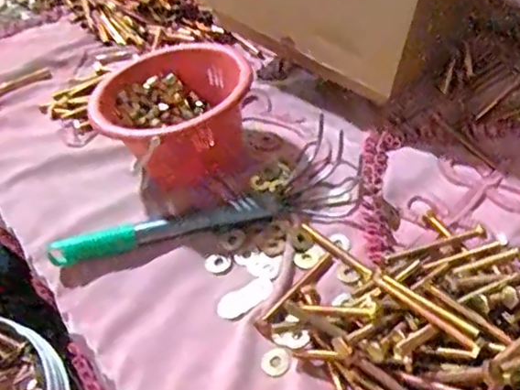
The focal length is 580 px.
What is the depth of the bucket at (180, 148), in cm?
67.4
